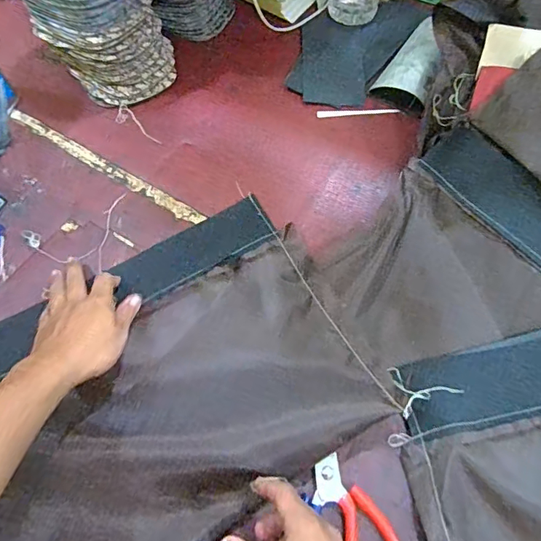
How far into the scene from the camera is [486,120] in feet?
1.886

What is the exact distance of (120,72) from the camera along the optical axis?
671mm

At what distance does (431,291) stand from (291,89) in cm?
36.9

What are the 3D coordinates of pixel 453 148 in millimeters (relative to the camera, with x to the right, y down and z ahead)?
(242, -162, 595)

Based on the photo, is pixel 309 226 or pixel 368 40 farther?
pixel 368 40

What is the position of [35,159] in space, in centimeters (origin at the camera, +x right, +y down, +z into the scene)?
(-32.7, -16.2, 67.5)

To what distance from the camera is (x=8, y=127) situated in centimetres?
68.6

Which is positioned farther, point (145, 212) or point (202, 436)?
point (145, 212)

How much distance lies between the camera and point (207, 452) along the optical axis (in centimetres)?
53.3

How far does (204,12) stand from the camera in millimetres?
727

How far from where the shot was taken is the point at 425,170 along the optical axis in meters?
0.606

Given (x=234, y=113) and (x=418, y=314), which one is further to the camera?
(x=234, y=113)

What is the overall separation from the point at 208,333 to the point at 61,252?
0.719 ft

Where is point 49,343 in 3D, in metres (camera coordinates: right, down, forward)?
(-0.203, 0.060, 0.482)

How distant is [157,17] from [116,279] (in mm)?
399

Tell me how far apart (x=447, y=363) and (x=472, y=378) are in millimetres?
29

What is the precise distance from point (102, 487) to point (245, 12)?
69.6 centimetres

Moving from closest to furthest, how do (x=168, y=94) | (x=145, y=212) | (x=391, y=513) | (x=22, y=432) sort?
(x=22, y=432), (x=391, y=513), (x=145, y=212), (x=168, y=94)

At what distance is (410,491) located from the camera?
1.716 ft

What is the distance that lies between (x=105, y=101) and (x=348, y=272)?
448 millimetres

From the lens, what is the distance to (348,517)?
512 mm

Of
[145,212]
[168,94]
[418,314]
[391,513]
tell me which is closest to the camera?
[391,513]

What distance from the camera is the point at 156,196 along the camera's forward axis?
65.3 centimetres
